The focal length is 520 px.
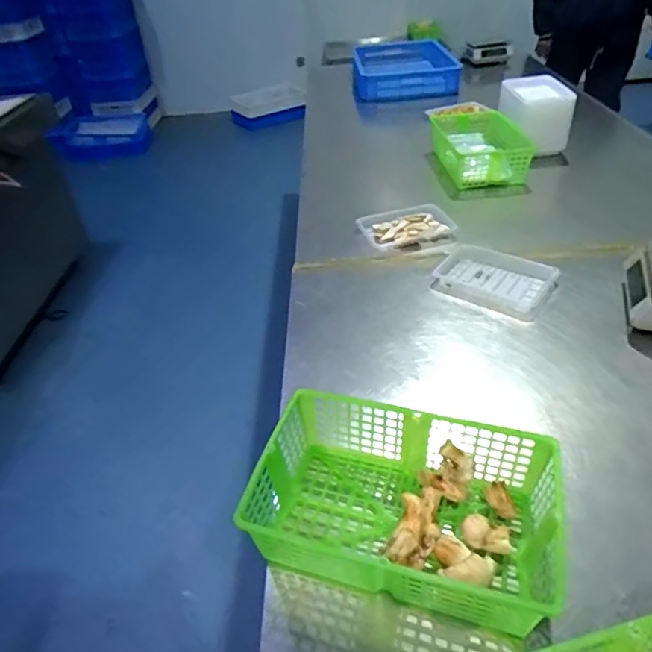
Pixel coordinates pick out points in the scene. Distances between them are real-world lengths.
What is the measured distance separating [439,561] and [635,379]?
0.45 metres

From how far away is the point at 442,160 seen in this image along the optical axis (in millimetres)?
1520

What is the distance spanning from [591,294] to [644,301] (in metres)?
0.12

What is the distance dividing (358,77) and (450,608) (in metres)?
2.04

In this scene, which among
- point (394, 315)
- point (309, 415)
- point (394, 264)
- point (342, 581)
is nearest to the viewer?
point (342, 581)

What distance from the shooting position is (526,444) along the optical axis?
64.1 cm

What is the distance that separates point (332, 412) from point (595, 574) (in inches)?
14.25

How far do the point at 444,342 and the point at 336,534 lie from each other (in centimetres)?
41.7

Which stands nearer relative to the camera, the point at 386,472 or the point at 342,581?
the point at 342,581

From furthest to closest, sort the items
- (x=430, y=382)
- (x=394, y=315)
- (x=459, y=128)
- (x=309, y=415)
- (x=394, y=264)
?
(x=459, y=128), (x=394, y=264), (x=394, y=315), (x=430, y=382), (x=309, y=415)

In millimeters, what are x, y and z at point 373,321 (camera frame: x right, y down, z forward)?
(90, -9, 986)

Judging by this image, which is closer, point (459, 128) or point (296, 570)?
point (296, 570)

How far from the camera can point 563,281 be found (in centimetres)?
102.5

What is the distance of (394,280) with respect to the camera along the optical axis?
3.538 feet

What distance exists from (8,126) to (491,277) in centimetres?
170.2

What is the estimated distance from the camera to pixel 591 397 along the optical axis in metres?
0.80

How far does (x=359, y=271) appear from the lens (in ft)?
3.65

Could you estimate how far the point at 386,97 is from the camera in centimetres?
209.3

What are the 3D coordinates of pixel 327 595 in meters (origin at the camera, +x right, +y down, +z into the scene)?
(0.002, 0.312, 0.601)

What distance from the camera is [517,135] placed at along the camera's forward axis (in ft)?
4.62

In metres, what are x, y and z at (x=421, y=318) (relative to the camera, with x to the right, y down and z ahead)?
(0.182, -0.013, 0.985)

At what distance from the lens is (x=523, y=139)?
138.3 cm
